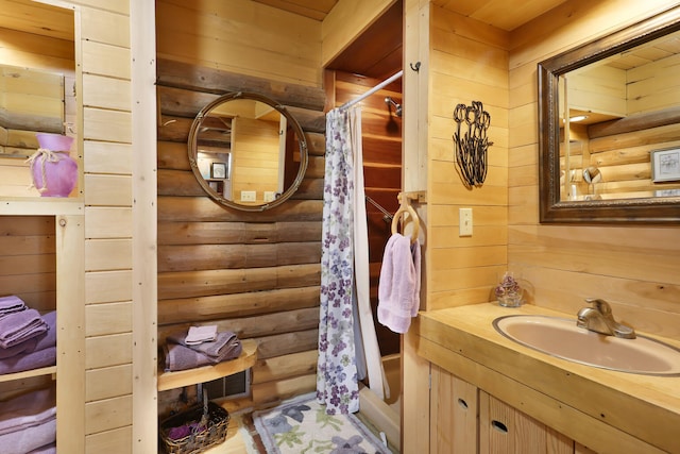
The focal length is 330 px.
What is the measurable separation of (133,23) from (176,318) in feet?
5.04

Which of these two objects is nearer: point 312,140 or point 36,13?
point 36,13

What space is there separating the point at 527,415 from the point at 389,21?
188 cm

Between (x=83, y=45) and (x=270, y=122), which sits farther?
(x=270, y=122)

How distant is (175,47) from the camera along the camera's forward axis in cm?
201

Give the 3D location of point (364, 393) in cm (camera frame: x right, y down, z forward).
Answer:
(16, 110, 221)

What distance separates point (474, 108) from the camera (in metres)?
1.57

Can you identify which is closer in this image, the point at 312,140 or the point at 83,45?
the point at 83,45

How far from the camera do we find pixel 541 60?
1512mm

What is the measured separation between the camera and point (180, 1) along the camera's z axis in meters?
2.01

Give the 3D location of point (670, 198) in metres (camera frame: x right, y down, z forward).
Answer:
(1.11, -0.10, 1.12)

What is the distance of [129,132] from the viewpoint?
57.4 inches

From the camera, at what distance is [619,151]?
1265mm

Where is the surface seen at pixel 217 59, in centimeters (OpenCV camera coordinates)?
(-77, -106, 211)

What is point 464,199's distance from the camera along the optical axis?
1556mm

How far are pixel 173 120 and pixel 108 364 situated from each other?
133 cm

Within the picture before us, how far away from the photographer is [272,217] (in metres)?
2.27

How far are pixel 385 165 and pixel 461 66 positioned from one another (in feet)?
3.98

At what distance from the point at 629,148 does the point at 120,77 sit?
6.75ft

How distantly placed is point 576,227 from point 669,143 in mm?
413

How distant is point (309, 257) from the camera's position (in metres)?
2.40
